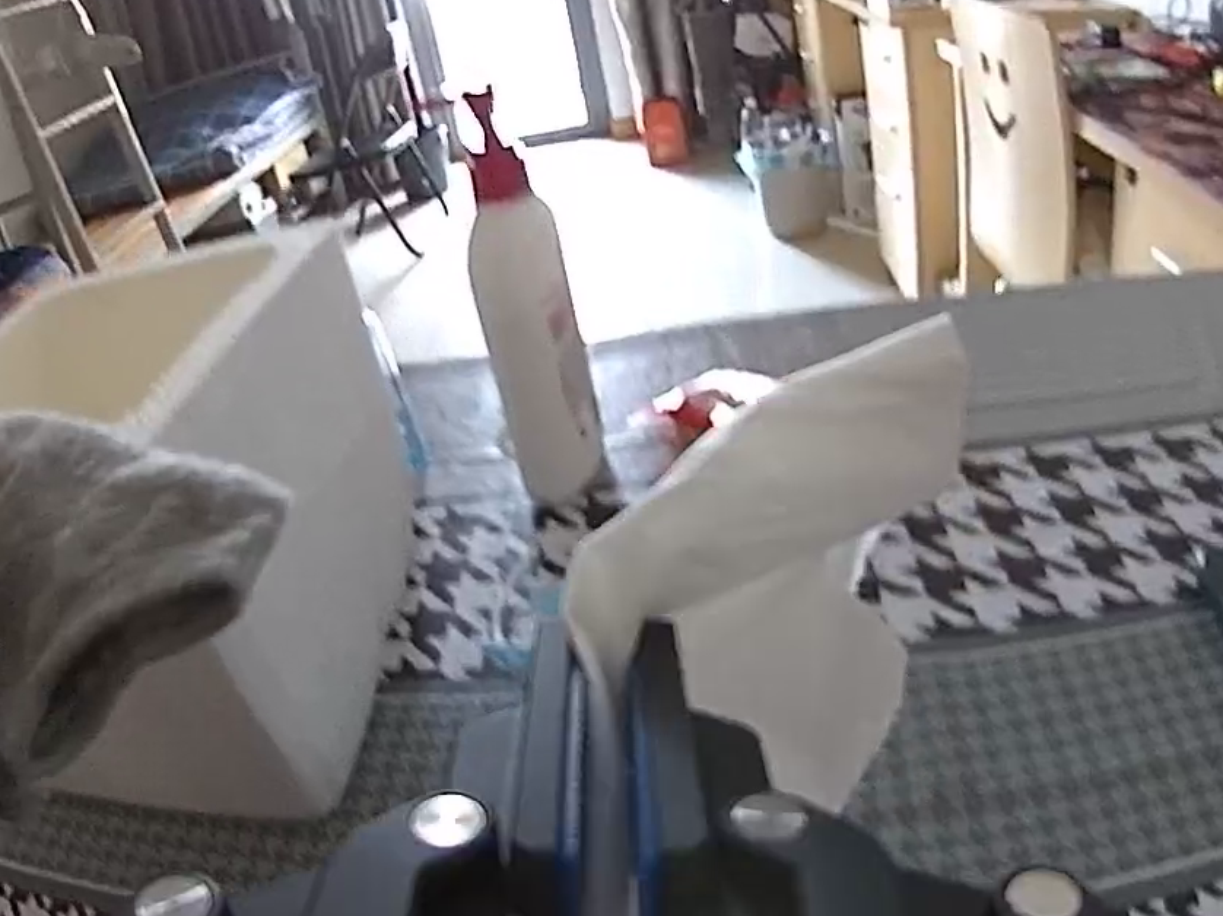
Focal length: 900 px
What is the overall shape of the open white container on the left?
A rectangular box
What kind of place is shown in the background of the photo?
It is a lived-in room with a bed, a ladder and wooden desks.
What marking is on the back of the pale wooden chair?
A smiley face
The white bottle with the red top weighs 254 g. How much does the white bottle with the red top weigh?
The white bottle with the red top weighs 254 g.
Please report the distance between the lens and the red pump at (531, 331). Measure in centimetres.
38.8
